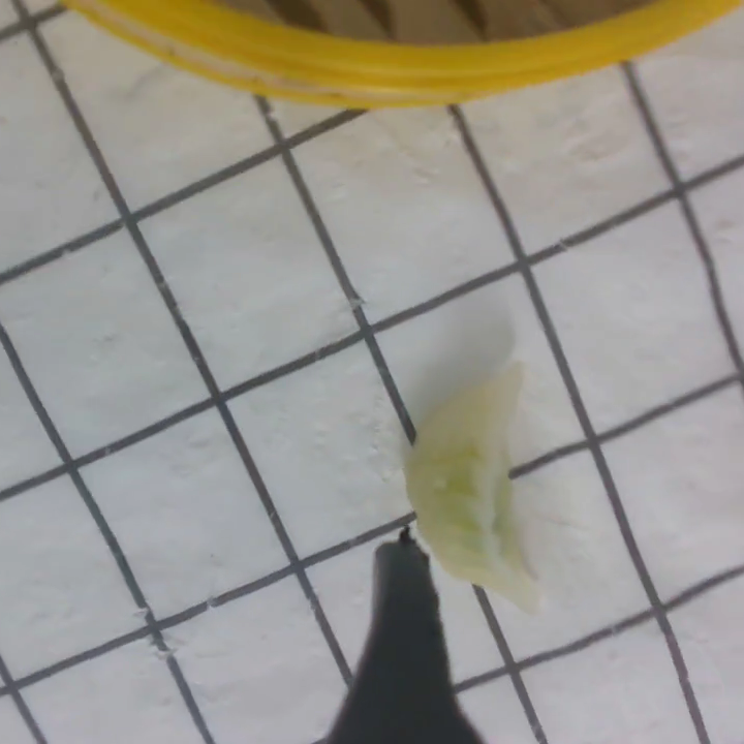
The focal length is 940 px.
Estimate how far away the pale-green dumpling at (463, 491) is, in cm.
23.0
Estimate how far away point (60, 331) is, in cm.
22.5
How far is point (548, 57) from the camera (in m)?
0.16
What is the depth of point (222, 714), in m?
0.24
